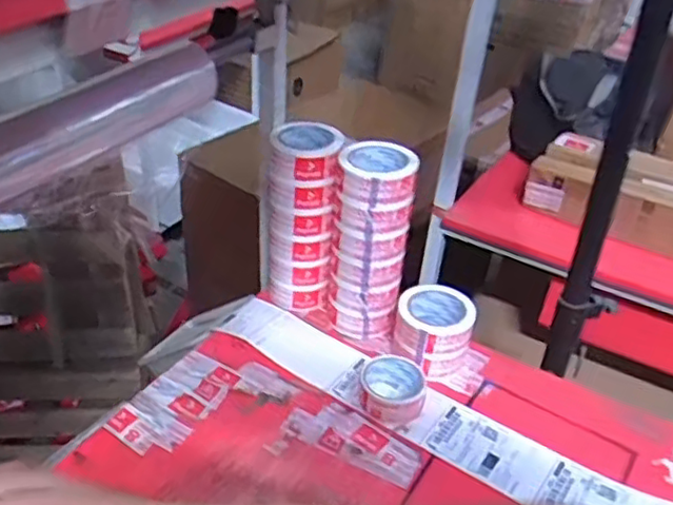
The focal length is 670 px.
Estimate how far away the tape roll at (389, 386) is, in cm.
94.0
